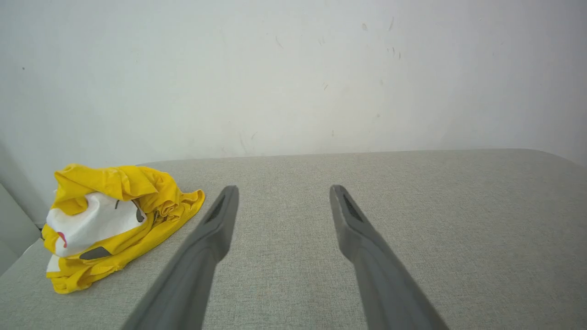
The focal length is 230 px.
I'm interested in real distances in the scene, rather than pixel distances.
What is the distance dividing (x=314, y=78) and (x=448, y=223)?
419mm

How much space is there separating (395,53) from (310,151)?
33.0 centimetres

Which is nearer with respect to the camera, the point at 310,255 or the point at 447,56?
the point at 310,255

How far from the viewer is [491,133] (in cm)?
64.8

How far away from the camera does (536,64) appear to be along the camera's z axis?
21.62 inches

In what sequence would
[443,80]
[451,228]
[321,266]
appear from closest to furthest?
[321,266], [451,228], [443,80]

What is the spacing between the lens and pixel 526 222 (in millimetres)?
293

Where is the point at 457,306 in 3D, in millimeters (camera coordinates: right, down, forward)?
(163, 142, 210)

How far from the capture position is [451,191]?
0.353 metres

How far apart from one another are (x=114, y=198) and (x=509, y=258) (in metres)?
0.455

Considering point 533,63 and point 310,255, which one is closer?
point 310,255

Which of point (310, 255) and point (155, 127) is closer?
point (310, 255)

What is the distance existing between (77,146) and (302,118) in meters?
0.652

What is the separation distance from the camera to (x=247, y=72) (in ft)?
1.795

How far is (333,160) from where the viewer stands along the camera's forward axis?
0.462 metres

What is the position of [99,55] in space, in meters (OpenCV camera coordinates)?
(-0.453, -0.249, 0.516)

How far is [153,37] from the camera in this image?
0.503 meters

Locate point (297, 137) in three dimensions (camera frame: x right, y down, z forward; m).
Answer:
(0.019, -0.063, 0.638)

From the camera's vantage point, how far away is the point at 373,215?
30.8 cm

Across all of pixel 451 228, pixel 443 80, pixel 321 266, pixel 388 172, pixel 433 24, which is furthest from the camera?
pixel 443 80

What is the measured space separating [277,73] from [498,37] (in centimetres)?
54.8

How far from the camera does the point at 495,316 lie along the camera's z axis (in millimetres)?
202

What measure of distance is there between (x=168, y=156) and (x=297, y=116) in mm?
393
